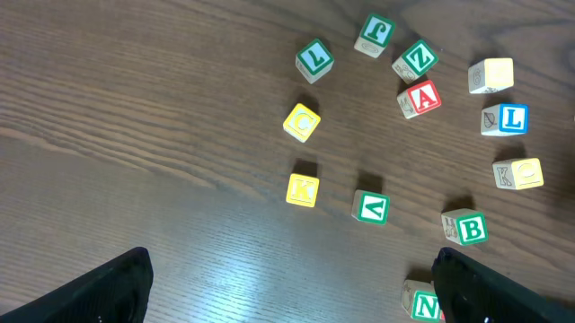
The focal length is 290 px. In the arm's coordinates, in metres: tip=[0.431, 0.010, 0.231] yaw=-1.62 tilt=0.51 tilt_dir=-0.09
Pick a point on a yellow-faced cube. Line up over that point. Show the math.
Yellow-faced cube: at (302, 121)
Where the gripper would land: (283, 202)
Offset right in the image ~ 0.019 m
Offset up in the image ~ 0.086 m
Image right, in the arm's axes = (cos(yaw), sin(yaw)) = (cos(-1.62), sin(-1.62)) = (-0.049, -0.999)
Image up, in the arm's axes = (-sin(yaw), cos(yaw)) = (0.999, -0.049)
Move = offset right * image right + offset up * image up = 0.019 * (-0.049, -0.999) + 0.086 * (0.999, -0.049) = (0.085, -0.023) m
New position = tip + move = (0.431, 0.010) + (0.085, -0.023) = (0.516, -0.013) m
Distance to move = sqrt(0.085**2 + (-0.023)**2) = 0.088 m
Lined up to begin with (within 0.02 m)? 0.088 >= 0.02, so no
